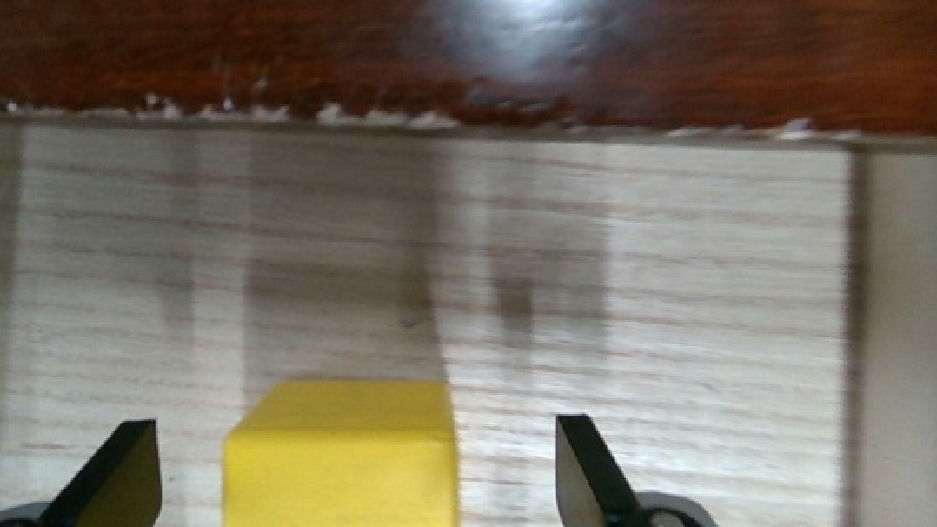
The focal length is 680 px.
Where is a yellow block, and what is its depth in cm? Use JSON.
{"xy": [341, 486], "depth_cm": 13.6}
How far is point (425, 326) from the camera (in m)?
0.19
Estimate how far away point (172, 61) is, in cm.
10.4
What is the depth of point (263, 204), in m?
0.19
